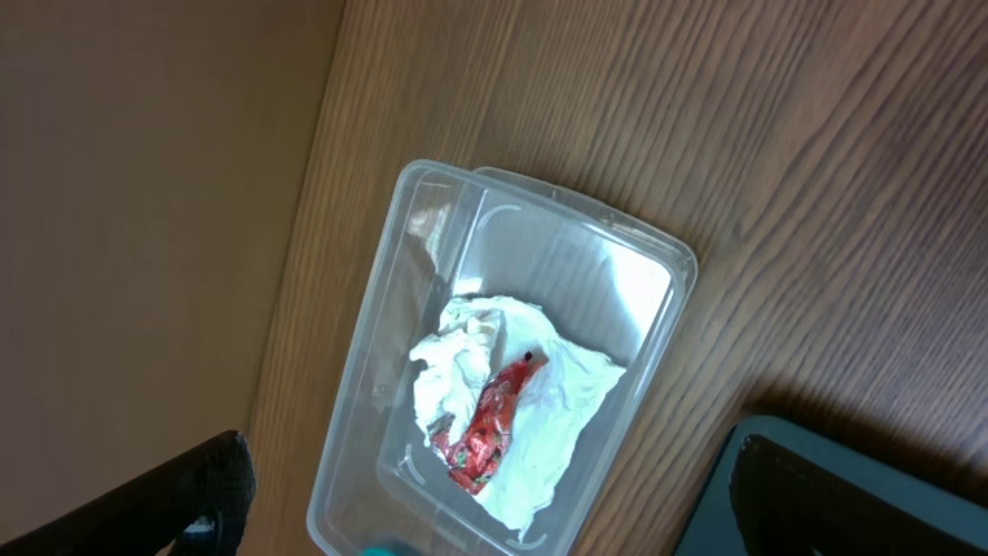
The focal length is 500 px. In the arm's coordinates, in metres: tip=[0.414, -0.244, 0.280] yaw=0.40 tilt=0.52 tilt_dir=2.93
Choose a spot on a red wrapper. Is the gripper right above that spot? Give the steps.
Red wrapper: pixel (471, 456)
Going straight down, the gripper lands at: (664, 275)
Error right in the picture ≈ -0.140 m
Error up in the picture ≈ -0.156 m
Picture right, in the arm's axes = (cos(yaw), sin(yaw)) = (cos(0.40), sin(0.40)) = (0.921, 0.389)
Picture up, in the arm's axes = (-sin(yaw), cos(yaw)) = (-0.389, 0.921)
Move = error right * picture right + error up * picture up = -0.140 * (0.921, 0.389) + (-0.156) * (-0.389, 0.921) = (-0.068, -0.198) m
Target = tip + move = (0.414, -0.244) + (-0.068, -0.198) = (0.346, -0.442) m
Length of the move = sqrt((-0.068)^2 + (-0.198)^2) = 0.209 m
Lined up (within 0.02 m)? 0.209 >= 0.02, so no
